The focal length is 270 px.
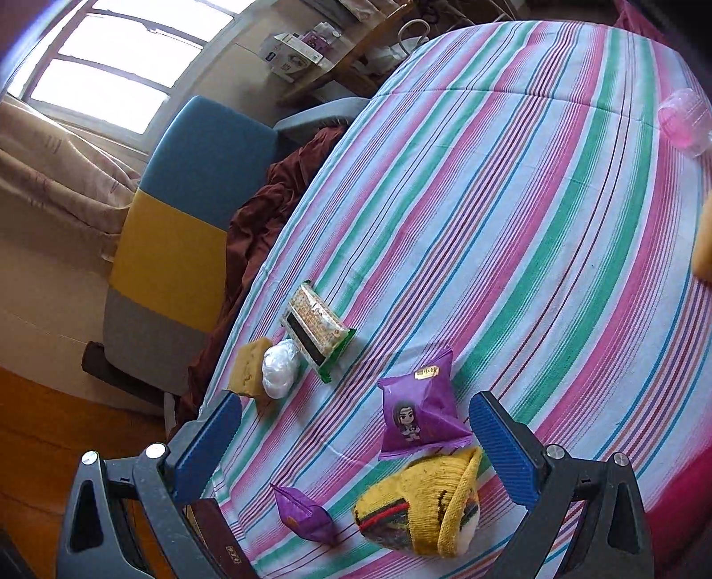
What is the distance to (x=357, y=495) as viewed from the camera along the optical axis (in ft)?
0.588

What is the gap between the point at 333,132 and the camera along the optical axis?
45.7cm

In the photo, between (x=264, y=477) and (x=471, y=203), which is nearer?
(x=471, y=203)

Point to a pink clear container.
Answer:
(685, 120)

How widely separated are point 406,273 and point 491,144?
0.459 ft

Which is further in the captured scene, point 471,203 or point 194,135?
point 194,135

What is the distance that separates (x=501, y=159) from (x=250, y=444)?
1.339ft

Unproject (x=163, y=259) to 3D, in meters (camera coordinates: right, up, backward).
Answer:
(-0.645, 0.173, -0.748)

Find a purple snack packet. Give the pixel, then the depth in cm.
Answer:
(421, 417), 13.6 cm

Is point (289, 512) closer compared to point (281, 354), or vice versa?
point (289, 512)

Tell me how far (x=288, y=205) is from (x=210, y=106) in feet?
1.827

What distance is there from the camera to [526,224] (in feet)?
0.490

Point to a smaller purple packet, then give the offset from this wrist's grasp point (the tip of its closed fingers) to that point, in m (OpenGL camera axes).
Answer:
(305, 519), offset (-0.038, -0.121, -0.030)

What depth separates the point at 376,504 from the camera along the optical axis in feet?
0.379

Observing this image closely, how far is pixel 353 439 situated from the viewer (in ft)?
0.658

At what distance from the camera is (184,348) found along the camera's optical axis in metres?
0.902

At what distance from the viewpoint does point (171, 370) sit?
3.015ft

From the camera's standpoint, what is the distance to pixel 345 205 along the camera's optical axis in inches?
11.76

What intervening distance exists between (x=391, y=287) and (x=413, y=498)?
0.156 metres

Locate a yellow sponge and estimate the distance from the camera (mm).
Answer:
(249, 368), 290 mm

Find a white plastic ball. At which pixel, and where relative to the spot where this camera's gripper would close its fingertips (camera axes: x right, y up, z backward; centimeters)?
(279, 368), offset (-7.0, -1.7, -11.4)

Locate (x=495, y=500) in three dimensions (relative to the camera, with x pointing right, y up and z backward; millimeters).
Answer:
(81, -108, -113)

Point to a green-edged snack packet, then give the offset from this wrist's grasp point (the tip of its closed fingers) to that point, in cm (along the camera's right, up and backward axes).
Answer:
(318, 330), offset (-3.2, 2.0, -11.0)
